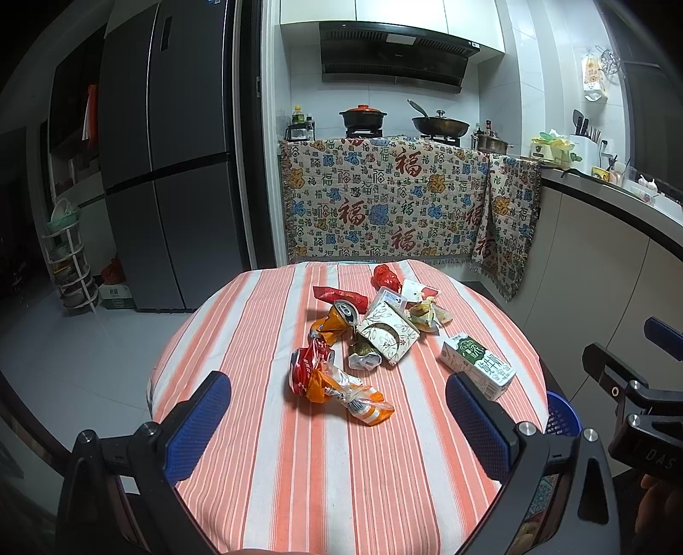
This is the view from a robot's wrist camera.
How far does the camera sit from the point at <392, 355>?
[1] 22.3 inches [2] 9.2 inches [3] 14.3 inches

[3]

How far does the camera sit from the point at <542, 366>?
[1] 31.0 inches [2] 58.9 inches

[1]

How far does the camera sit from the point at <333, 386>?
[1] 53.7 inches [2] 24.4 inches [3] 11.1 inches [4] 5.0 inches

[3]

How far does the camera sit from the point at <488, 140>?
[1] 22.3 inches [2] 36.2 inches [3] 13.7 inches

[2]

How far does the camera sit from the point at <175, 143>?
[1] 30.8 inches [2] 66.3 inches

[1]

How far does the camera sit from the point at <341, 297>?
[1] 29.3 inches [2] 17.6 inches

[2]

